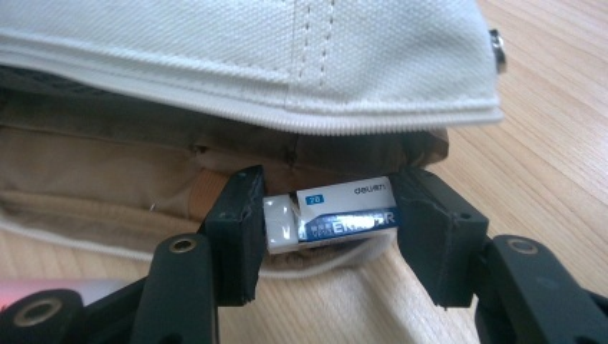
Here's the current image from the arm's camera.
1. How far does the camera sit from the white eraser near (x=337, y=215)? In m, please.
0.08 metres
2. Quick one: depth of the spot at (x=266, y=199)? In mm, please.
87 millimetres
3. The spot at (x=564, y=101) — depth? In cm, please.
16 centimetres
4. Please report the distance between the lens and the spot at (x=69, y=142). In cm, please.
15 centimetres
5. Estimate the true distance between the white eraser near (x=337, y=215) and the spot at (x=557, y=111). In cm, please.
15 centimetres
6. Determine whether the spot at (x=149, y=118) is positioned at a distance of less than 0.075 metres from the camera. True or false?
false
